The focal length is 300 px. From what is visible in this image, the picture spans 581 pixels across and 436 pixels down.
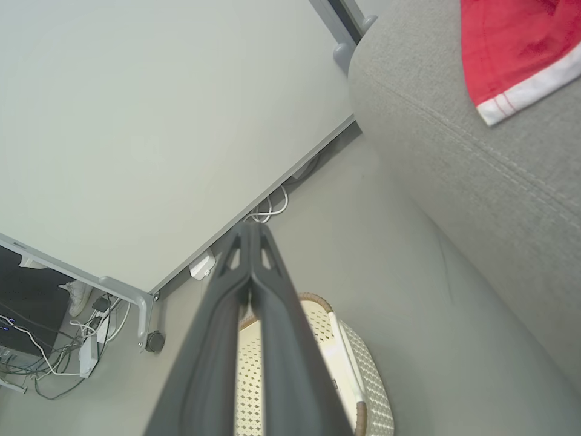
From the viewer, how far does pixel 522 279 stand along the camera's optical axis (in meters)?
0.22

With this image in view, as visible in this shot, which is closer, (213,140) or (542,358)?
(542,358)

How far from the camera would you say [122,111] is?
0.62 meters

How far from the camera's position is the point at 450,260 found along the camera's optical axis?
536 mm

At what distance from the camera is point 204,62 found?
61.7 centimetres

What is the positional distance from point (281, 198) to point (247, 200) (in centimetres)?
11.6

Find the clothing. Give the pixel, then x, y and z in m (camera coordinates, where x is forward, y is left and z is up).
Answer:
[520, 42], at (0.204, -0.152, 0.116)

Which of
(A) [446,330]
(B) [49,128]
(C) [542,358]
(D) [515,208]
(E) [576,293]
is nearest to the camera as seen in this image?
(E) [576,293]

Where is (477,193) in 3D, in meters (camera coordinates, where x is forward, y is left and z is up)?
(0.227, -0.134, 0.018)

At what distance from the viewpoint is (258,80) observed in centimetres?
67.3

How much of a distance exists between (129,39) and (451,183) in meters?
0.64

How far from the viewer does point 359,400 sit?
0.33m

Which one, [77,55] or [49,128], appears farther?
[49,128]

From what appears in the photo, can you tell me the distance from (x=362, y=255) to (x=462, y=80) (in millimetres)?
448

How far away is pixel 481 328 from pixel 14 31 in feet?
3.14

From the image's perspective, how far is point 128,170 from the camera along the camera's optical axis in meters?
0.71

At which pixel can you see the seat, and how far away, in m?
[533, 200], 0.187 m

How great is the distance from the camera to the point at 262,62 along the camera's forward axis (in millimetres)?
651

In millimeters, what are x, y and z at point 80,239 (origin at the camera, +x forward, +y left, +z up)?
(792, 615, -64)
